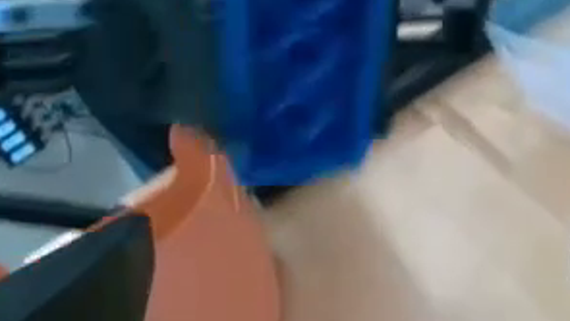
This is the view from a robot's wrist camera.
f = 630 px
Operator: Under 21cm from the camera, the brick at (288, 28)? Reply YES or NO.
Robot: YES
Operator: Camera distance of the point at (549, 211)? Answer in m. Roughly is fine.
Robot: Its depth is about 0.38m.
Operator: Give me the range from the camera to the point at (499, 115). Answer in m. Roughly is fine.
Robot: That's 0.49m.
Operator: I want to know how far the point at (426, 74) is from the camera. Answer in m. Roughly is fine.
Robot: About 0.58m from the camera.
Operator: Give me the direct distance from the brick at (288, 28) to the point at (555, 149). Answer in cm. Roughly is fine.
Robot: Best guess: 35cm.
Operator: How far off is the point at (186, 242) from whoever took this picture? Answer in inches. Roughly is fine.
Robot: The camera is 14in from the point at (186, 242).
